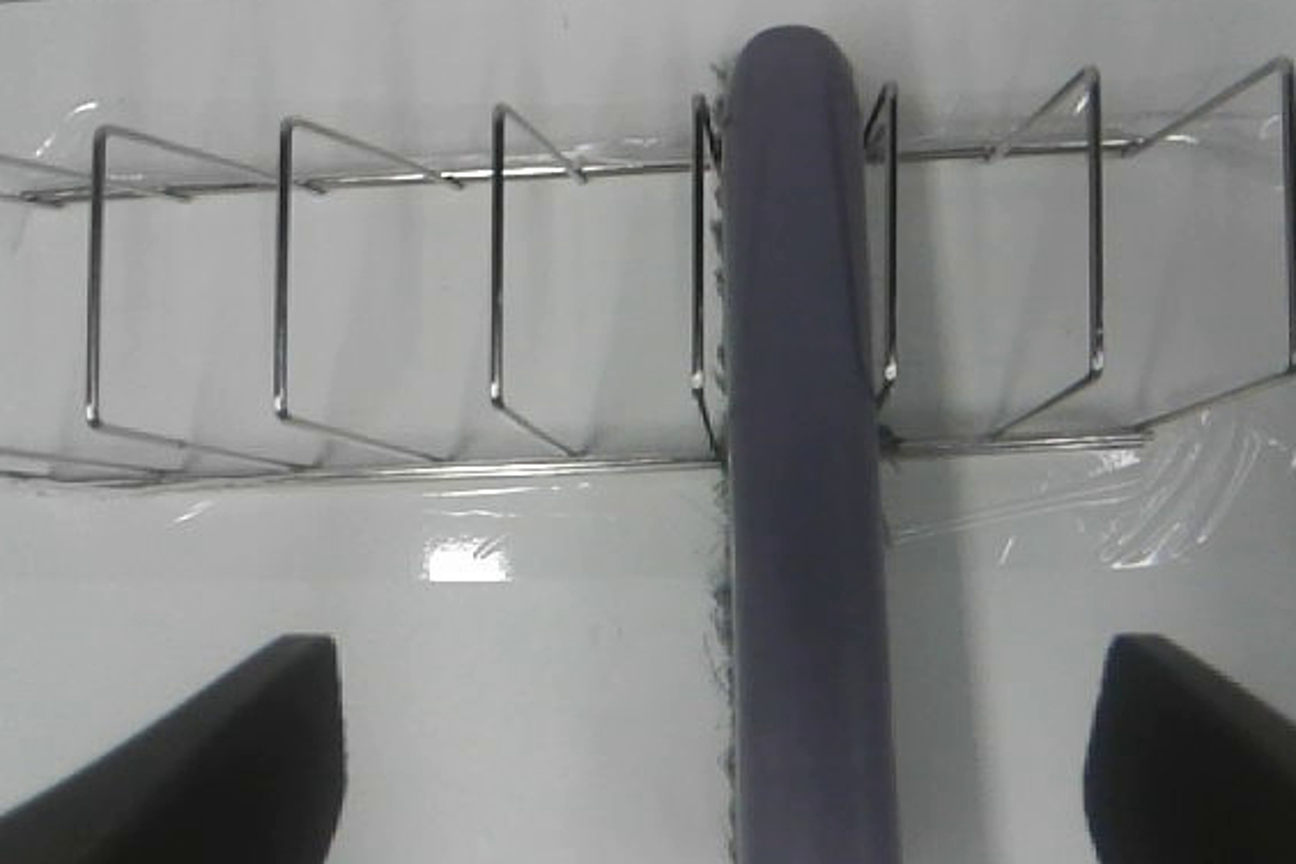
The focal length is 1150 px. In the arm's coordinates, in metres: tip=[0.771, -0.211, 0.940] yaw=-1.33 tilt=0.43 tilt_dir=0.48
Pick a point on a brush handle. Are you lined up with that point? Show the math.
Brush handle: pixel (814, 603)
Where the gripper would land: (761, 608)
Offset right in the picture ≈ 0.011 m
Offset up in the picture ≈ 0.001 m
Picture right, in the arm's axes = (cos(yaw), sin(yaw)) = (cos(-1.33), sin(-1.33)) = (0.238, -0.971)
Picture up, in the arm's axes = (-sin(yaw), cos(yaw)) = (0.971, 0.238)
Move = offset right × picture right + offset up × picture up = 0.011 × (0.238, -0.971) + 0.001 × (0.971, 0.238) = (0.004, -0.010) m
Goal = tip + move = (0.771, -0.211) + (0.004, -0.010) = (0.775, -0.221) m
Length of the move = √(0.004² + (-0.010)²) = 0.011 m
Lined up (within 0.02 m)? 0.011 < 0.02, so yes
